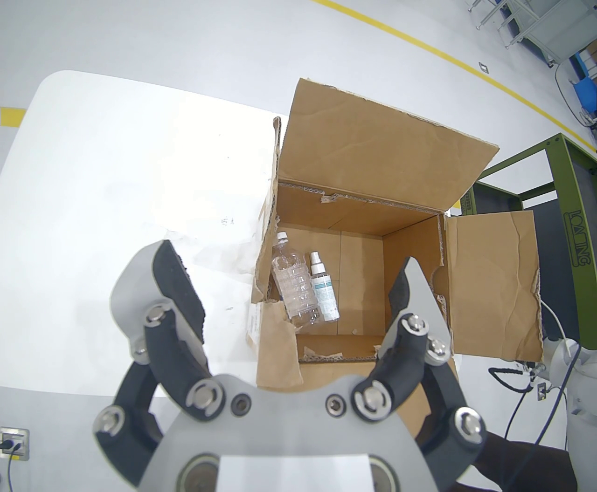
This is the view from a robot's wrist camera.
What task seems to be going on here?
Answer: The robot seems to be picking bottles out of a cardboard box or placing them into it.
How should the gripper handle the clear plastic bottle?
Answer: Grip it gently around the body, since thin plastic can crumple if squeezed hard.
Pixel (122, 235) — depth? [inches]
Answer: The camera is 15.1 inches from pixel (122, 235).
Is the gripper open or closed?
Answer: The gripper is open, with its fingers spread apart.
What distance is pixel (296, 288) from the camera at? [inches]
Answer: It's about 15.9 inches away.
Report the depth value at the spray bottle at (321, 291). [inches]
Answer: Maybe 16.9 inches.
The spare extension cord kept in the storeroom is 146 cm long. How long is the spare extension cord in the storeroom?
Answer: The spare extension cord is 146 cm long.
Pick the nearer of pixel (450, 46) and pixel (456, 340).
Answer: That's pixel (456, 340).
